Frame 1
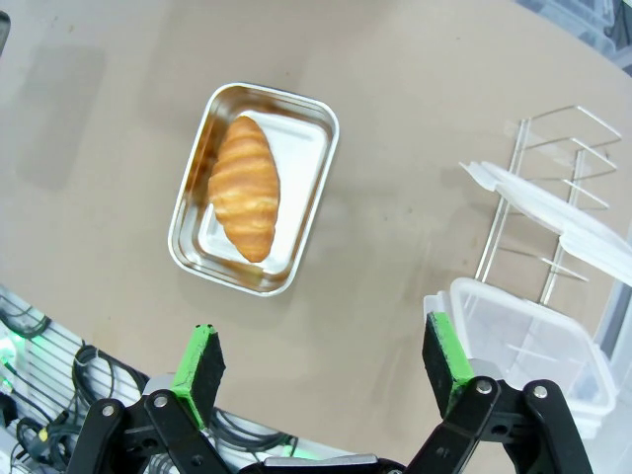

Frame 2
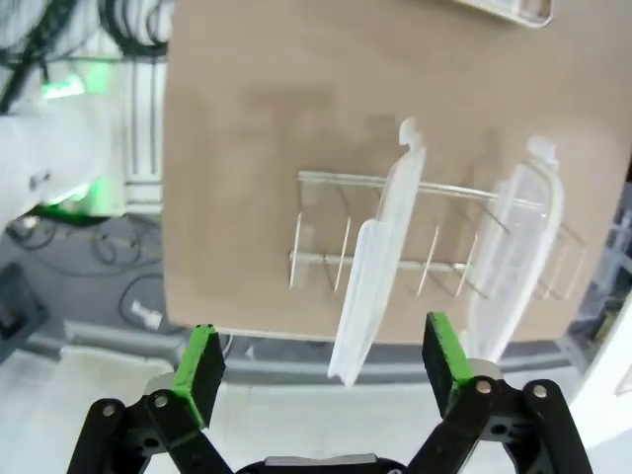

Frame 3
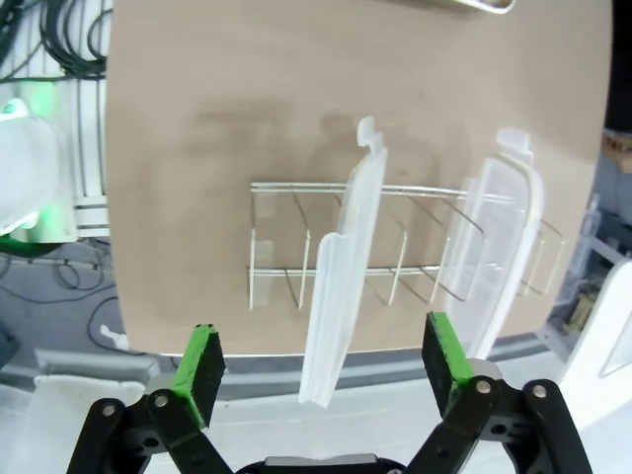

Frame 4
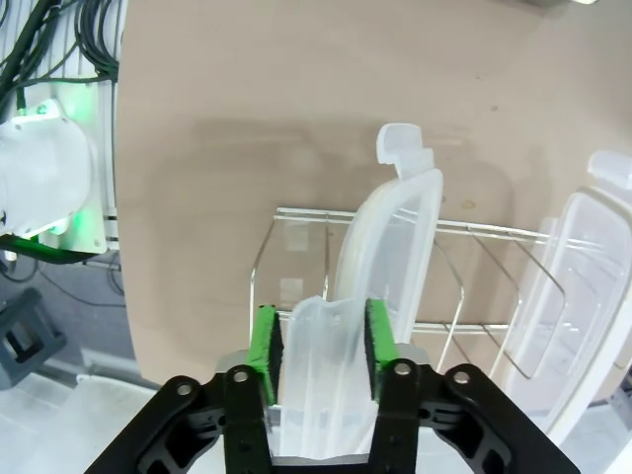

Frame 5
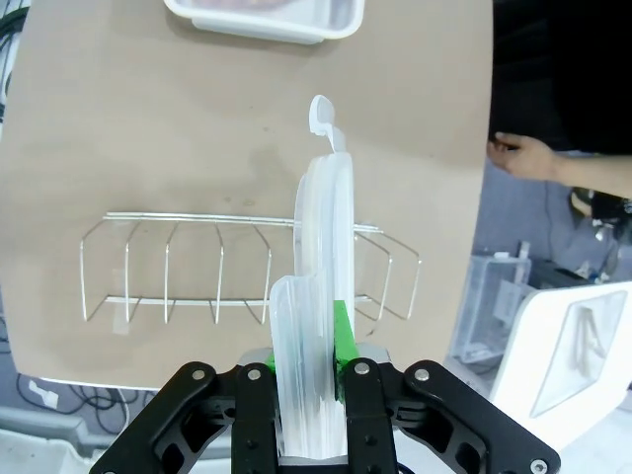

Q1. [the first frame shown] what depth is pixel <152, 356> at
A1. 39.7 cm

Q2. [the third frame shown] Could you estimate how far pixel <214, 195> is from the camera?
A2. 32.2 cm

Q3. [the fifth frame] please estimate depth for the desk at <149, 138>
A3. 31.8 cm

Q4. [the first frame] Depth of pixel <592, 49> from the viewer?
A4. 32.2 cm

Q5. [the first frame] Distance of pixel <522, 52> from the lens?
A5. 33.4 cm

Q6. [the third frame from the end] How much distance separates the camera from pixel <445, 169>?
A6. 35.3 cm

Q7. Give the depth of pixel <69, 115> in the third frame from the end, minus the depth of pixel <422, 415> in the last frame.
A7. 27.5 cm

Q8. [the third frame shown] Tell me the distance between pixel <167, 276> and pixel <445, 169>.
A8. 30.7 cm

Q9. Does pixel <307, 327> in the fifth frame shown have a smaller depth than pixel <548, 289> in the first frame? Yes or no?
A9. Yes

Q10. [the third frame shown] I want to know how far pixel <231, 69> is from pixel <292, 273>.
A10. 20.5 cm

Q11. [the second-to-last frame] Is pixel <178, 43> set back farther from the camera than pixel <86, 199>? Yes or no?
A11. No

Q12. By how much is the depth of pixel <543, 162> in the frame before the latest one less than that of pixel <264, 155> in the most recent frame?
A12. 11.3 cm

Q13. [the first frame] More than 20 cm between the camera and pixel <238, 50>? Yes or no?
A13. Yes

